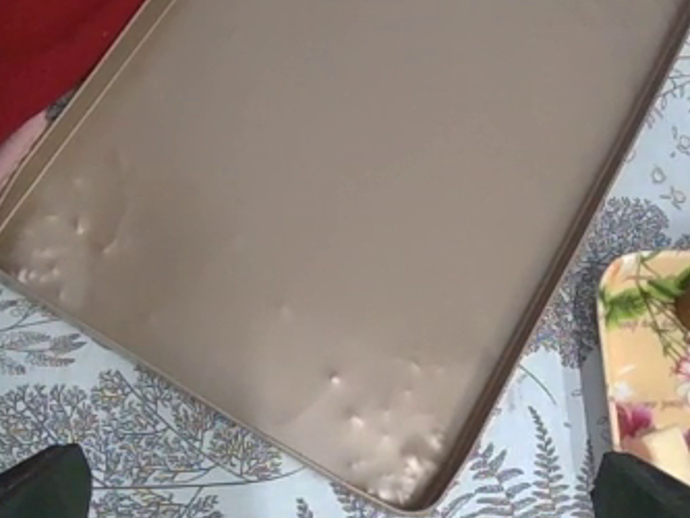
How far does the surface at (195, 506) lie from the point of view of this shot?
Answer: 327 mm
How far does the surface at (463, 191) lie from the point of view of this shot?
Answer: 388 mm
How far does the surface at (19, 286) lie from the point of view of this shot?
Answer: 338 mm
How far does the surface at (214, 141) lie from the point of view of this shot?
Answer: 375 mm
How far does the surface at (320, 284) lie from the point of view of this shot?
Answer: 363 mm
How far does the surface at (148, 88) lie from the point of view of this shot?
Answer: 378 mm
